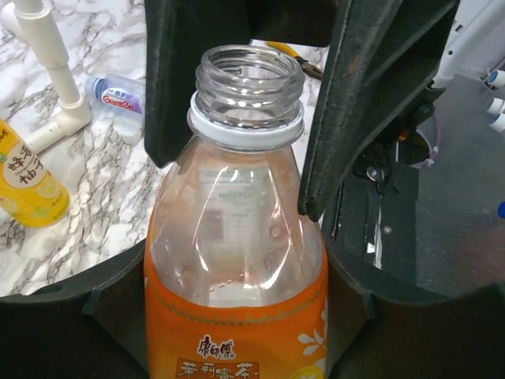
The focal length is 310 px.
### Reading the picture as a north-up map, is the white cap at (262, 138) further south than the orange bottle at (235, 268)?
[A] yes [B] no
B

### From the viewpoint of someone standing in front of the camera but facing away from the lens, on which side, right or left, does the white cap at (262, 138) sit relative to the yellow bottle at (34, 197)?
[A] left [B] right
B

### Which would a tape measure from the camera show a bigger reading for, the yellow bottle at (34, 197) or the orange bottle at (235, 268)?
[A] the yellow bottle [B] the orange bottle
A

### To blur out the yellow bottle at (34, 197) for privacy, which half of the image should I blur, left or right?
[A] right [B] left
B

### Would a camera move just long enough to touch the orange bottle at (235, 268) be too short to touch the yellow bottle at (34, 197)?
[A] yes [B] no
A

